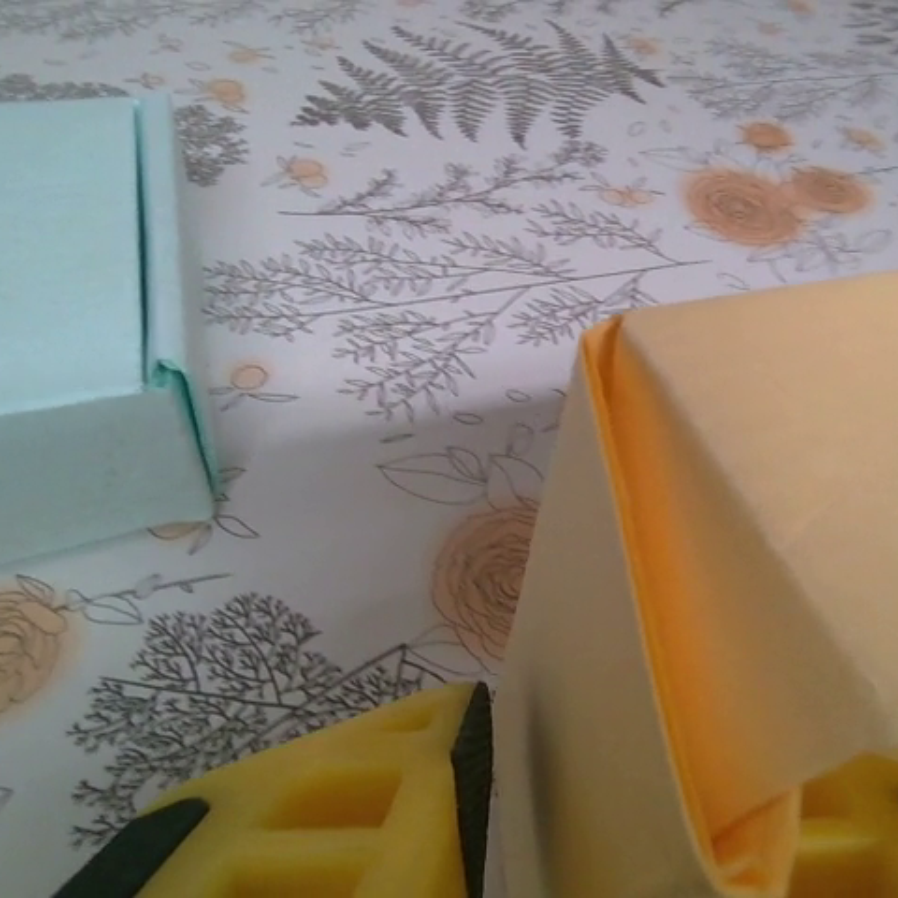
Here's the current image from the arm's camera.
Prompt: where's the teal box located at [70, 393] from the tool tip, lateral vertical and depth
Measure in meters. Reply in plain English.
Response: In the end effector's own frame, reaching the teal box located at [70, 393] takes a move of 0.084 metres to the left, 0.026 metres up and 0.048 metres forward.

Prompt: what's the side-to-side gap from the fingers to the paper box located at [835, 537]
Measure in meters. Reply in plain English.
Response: Taken left-right from the claw, the paper box located at [835, 537] is located 0.025 metres to the right.

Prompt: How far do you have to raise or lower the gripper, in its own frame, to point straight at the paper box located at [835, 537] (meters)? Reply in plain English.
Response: To line the gripper up with the paper box located at [835, 537] in its own frame, it must move 0.036 metres up.

